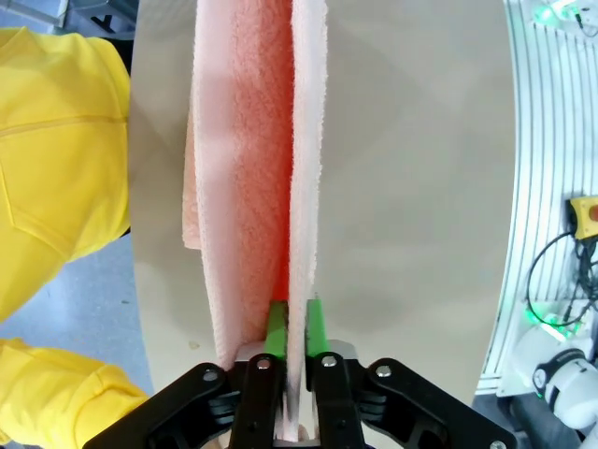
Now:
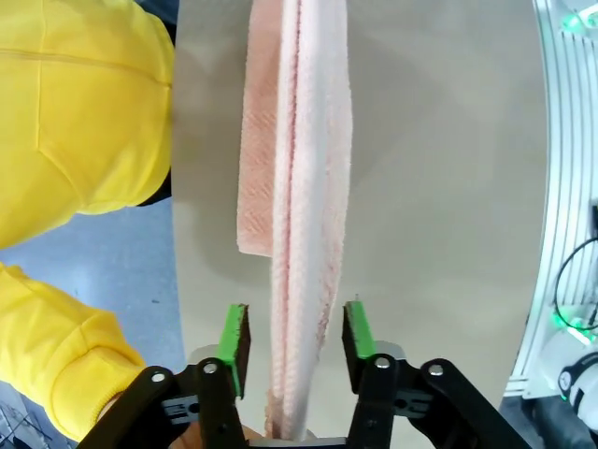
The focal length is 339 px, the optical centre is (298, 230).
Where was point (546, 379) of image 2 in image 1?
[520, 376]
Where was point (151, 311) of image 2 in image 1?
[121, 312]
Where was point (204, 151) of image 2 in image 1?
[158, 146]
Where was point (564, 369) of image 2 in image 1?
[539, 367]
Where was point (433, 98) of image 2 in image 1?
[393, 89]
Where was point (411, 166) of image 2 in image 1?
[370, 159]
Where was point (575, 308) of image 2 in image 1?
[548, 304]
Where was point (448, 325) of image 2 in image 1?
[413, 323]
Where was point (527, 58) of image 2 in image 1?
[495, 47]
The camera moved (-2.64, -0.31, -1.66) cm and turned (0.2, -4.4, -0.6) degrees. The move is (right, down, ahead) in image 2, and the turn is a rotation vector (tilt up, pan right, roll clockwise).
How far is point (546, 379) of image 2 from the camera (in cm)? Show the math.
Match in image 1: (520, 376)
Lens distortion: too large to triangulate
Depth by eye ~ 57.4 cm
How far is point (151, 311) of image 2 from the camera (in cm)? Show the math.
Match in image 1: (121, 312)
Lens distortion: too large to triangulate
Depth by eye ~ 163.0 cm
